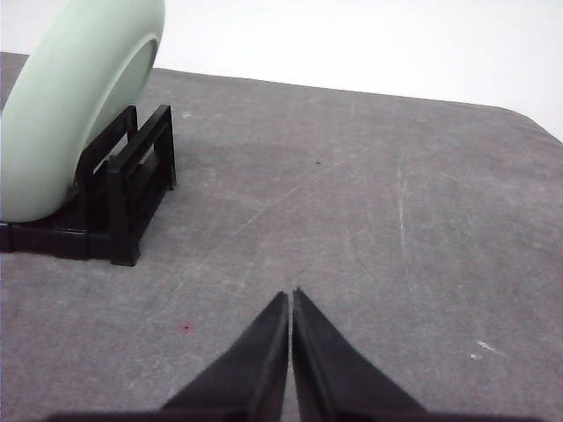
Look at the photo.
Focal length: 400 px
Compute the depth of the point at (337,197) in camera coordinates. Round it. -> about 16 inches
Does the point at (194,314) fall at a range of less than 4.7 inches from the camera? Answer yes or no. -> no
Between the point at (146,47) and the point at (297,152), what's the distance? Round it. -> about 9 inches
